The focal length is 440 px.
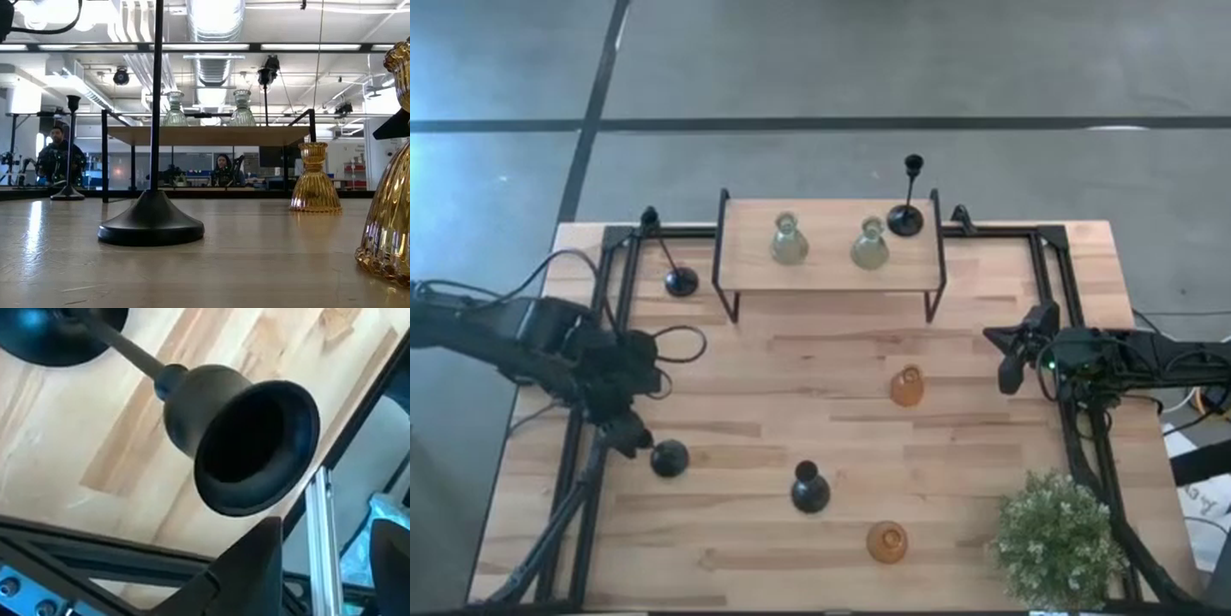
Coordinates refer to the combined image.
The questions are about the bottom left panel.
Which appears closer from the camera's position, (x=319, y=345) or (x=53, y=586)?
(x=53, y=586)

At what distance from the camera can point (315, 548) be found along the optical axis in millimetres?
370

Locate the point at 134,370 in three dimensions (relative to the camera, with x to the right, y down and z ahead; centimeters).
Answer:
(-3.8, -5.2, 25.8)

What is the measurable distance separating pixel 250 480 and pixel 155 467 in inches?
7.72

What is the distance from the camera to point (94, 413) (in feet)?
0.851

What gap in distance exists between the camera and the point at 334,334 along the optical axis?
320 millimetres

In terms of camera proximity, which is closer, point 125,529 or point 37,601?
point 37,601

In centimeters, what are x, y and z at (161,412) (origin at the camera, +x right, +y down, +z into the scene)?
(-2.5, -3.0, 27.9)

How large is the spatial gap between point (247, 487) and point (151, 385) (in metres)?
0.173

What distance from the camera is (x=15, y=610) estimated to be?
8.83 inches

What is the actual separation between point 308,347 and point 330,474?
0.442ft

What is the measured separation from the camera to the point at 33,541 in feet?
0.841

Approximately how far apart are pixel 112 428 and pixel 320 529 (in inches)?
7.86

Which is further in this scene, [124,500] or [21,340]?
[124,500]

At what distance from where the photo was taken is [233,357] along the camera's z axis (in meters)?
0.286

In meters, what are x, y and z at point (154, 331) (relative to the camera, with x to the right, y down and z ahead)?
(-0.027, -0.072, 0.253)

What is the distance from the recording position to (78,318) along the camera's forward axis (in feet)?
0.707

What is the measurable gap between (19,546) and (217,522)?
0.499ft

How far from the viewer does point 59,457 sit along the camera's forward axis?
10.31 inches

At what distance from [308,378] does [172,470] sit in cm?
12.3

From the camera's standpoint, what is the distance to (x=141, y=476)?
0.295 meters
